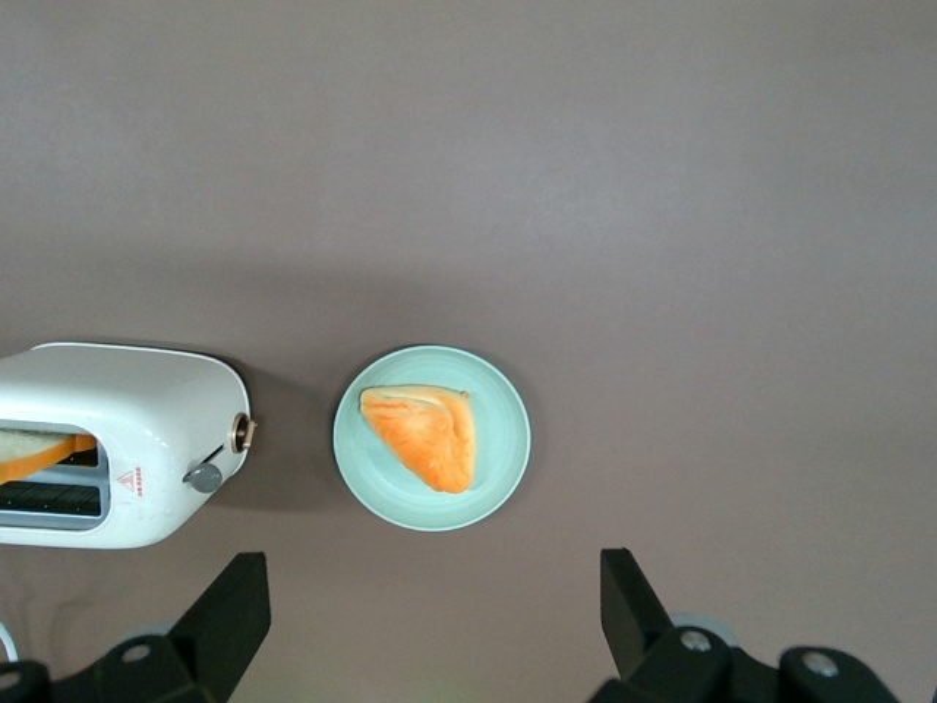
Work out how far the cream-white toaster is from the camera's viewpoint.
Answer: The depth is 42.2 cm.
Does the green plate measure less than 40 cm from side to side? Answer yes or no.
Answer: Yes
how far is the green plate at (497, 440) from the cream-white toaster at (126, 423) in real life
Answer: That's roughly 33.2 cm.
